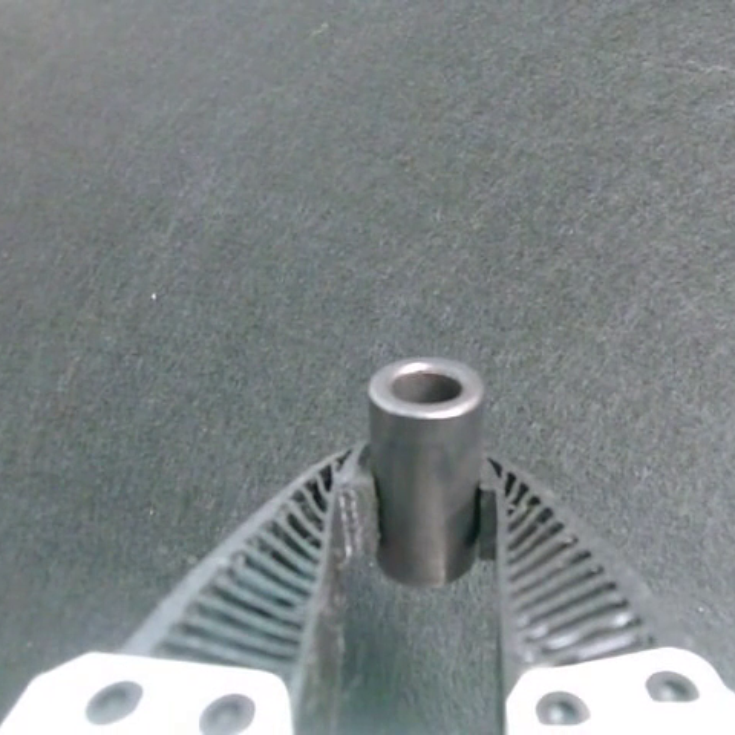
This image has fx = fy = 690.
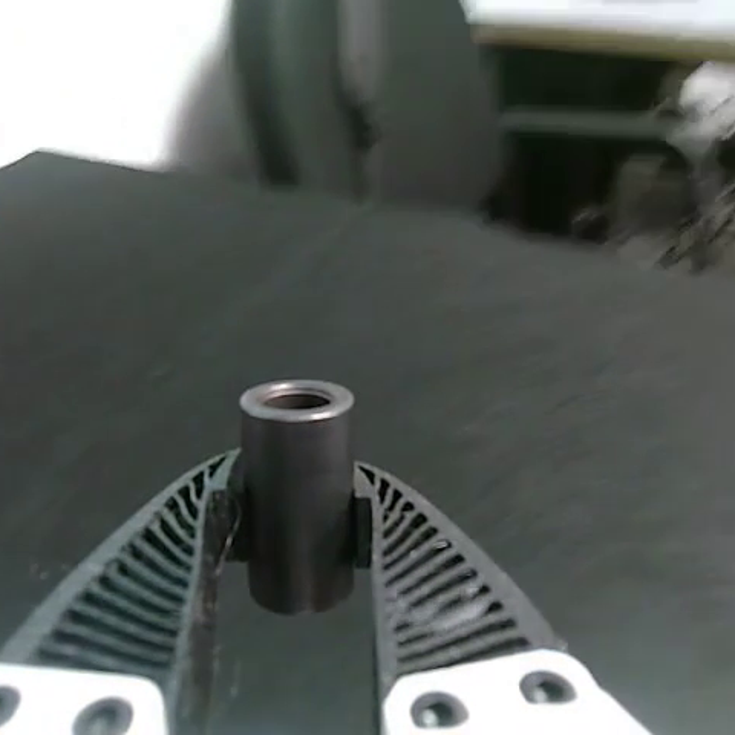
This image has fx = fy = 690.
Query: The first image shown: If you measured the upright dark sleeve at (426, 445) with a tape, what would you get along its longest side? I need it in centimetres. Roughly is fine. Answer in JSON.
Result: {"answer_cm": 4}
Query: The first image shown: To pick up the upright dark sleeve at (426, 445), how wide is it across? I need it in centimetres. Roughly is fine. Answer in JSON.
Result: {"answer_cm": 2}
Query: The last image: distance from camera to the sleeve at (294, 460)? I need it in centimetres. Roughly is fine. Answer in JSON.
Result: {"answer_cm": 11}
